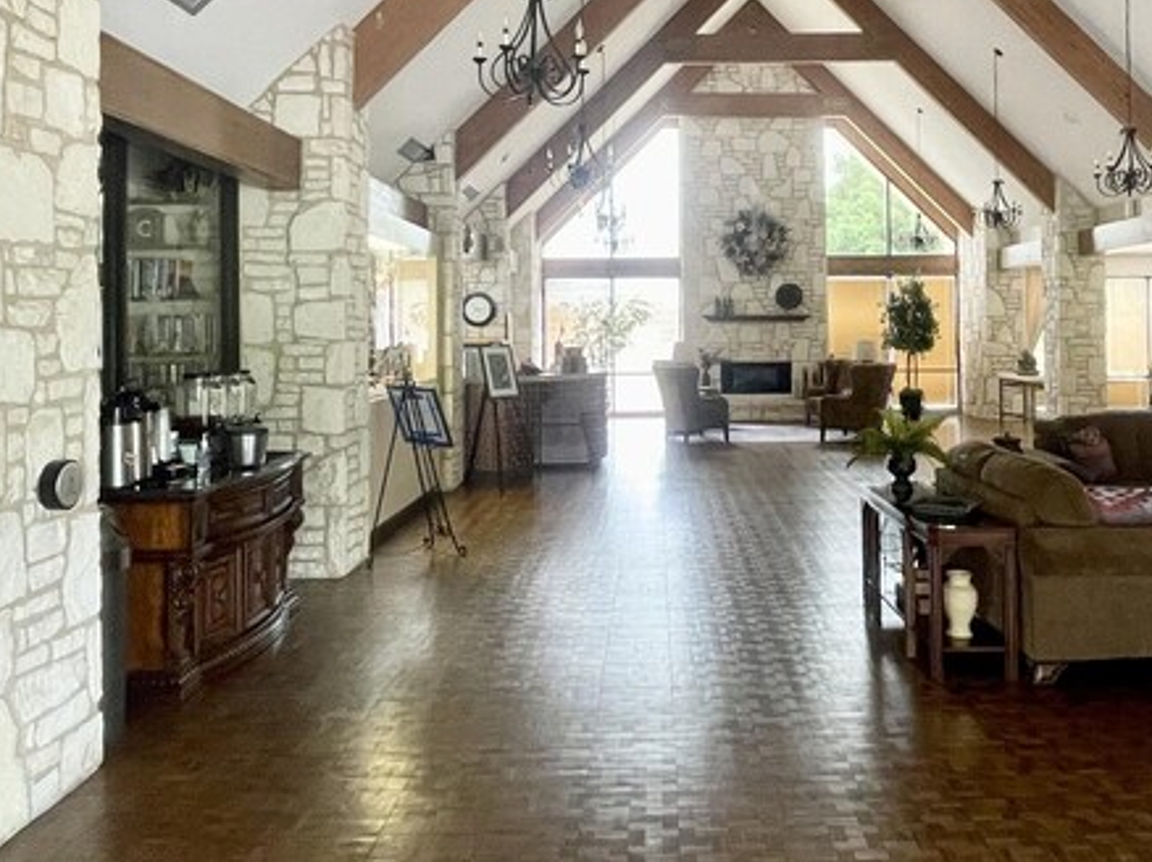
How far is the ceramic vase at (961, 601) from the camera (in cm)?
496.1
